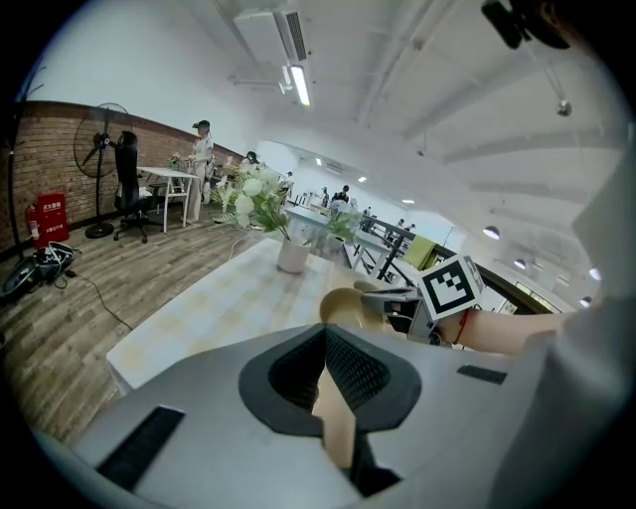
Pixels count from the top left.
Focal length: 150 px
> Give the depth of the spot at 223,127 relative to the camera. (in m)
2.183 m
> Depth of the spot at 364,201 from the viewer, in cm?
479.4 cm
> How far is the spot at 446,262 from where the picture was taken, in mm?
152 mm
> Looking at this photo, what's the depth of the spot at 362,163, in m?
3.595 m
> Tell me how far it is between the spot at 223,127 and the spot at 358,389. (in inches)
153.8 in
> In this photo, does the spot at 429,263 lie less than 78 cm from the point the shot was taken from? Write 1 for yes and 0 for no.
0
